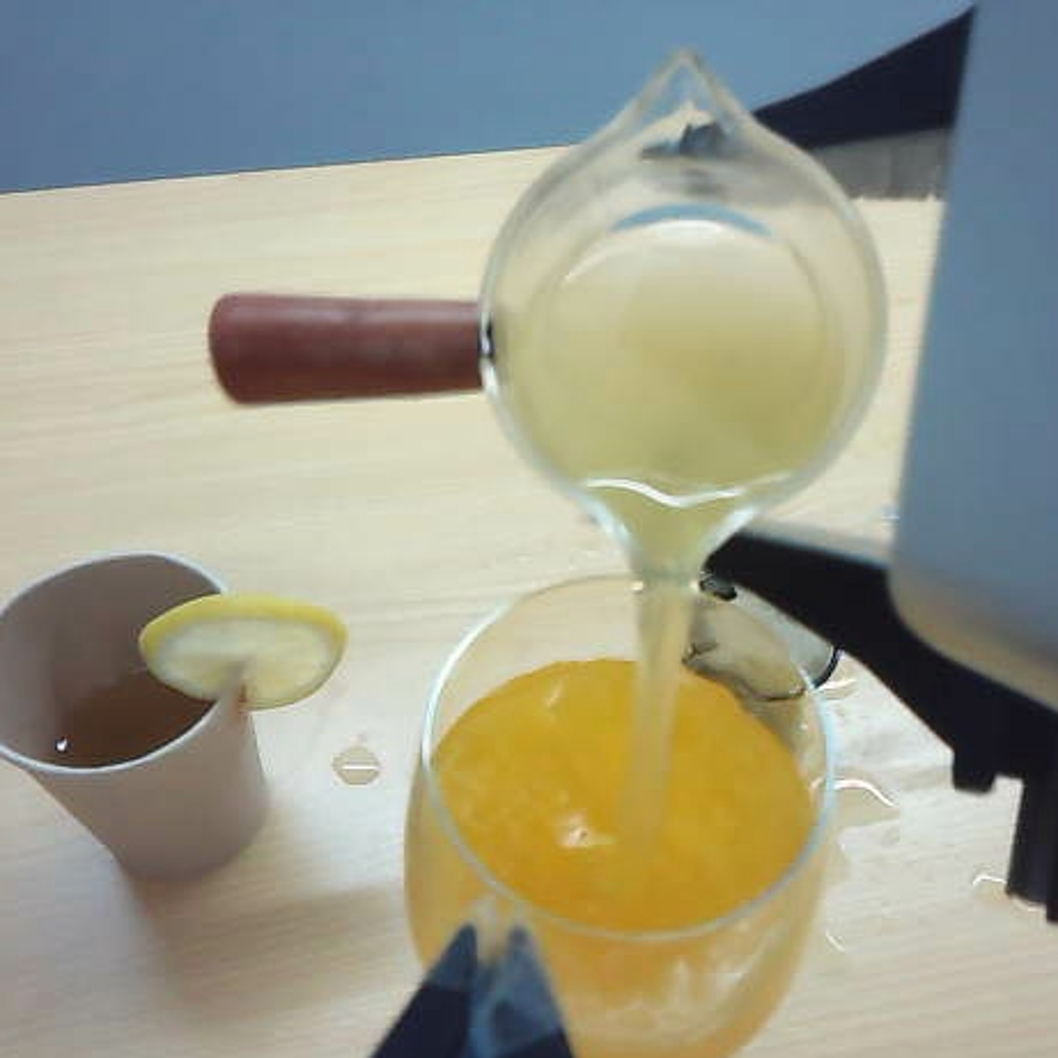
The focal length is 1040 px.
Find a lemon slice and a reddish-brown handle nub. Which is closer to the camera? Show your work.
Lemon slice: pixel (276, 643), depth ≈ 28.7 cm
Reddish-brown handle nub: pixel (281, 345), depth ≈ 16.9 cm
Comparison: 16.9 < 28.7
Closer: reddish-brown handle nub
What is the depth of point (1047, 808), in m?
0.165
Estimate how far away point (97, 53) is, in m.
0.572
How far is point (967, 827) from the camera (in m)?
0.373
